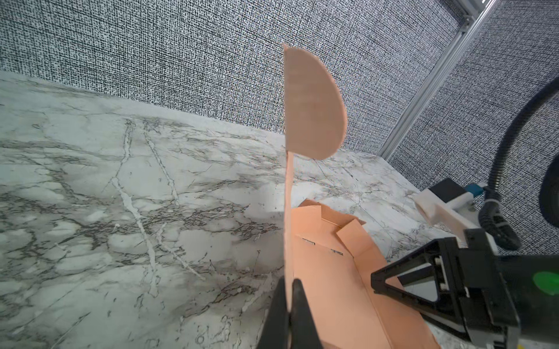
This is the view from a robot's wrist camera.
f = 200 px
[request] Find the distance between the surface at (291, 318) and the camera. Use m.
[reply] 0.070 metres
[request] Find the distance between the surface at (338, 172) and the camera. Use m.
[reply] 0.498 metres
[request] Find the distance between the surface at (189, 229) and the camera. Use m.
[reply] 0.223 metres
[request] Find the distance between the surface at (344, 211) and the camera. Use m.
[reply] 0.373 metres
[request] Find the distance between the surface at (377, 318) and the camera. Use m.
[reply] 0.193 metres
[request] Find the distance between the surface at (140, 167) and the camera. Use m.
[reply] 0.269 metres
